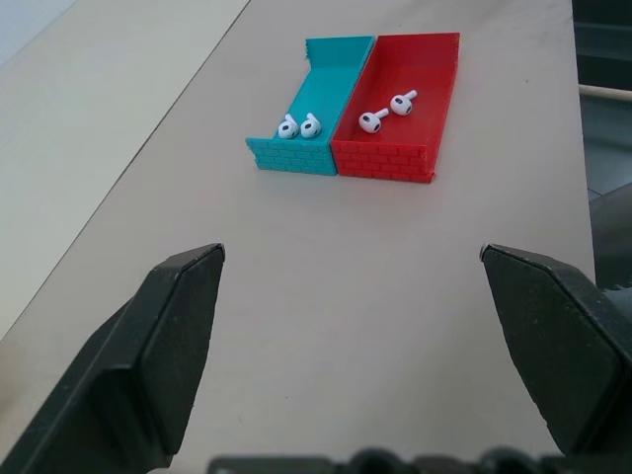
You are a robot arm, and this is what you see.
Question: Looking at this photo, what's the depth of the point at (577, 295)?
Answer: 0.07 m

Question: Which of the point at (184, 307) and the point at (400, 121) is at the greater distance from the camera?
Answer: The point at (400, 121)

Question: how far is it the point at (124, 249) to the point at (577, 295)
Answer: 0.31 m

